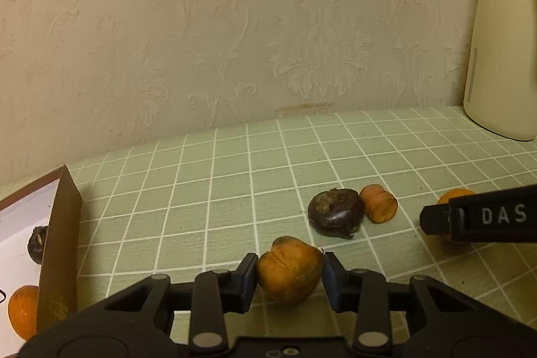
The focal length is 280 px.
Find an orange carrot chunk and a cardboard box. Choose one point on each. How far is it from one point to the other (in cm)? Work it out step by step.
Orange carrot chunk: at (290, 269), depth ≈ 13.1 cm
Cardboard box: at (58, 250), depth ≈ 14.8 cm
Gap in the image plane ≈ 16.9 cm
Depth gap = 14.8 − 13.1 = 1.7 cm
Straight-line distance = √(gap in the image plane² + depth gap²) = √(16.9² + 1.7²) = 17.0 cm
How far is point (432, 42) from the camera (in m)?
0.327
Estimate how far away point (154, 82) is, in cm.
30.5
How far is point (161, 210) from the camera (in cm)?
22.3
